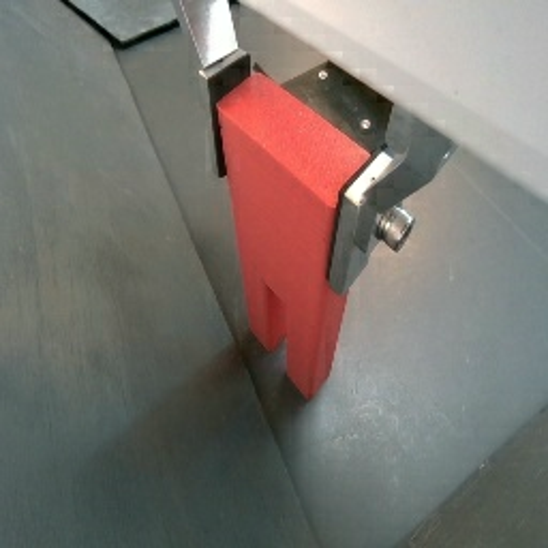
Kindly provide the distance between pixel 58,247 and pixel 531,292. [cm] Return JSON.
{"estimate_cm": 33.6}
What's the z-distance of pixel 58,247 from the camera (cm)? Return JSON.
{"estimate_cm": 19.3}
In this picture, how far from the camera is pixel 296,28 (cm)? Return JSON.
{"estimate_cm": 8.6}
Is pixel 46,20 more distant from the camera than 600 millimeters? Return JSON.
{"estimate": false}
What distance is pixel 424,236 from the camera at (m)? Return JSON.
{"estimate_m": 0.286}
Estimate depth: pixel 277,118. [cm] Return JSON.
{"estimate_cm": 12.7}
